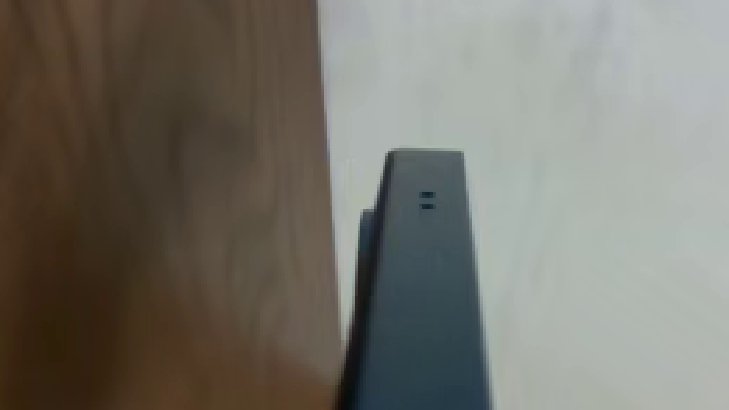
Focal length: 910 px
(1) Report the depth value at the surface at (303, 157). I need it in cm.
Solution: Relative to the camera, the surface at (303, 157) sits at a depth of 56.7cm.
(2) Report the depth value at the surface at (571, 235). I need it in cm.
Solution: Relative to the camera, the surface at (571, 235) sits at a depth of 51.3cm.
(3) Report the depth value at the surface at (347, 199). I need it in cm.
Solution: Relative to the camera, the surface at (347, 199) sits at a depth of 64.4cm.
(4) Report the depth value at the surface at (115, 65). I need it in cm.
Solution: Relative to the camera, the surface at (115, 65) sits at a depth of 34.7cm.
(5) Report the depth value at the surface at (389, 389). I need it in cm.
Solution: Relative to the camera, the surface at (389, 389) sits at a depth of 8.9cm.
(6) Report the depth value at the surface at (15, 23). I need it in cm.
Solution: Relative to the camera, the surface at (15, 23) sits at a depth of 28.9cm.
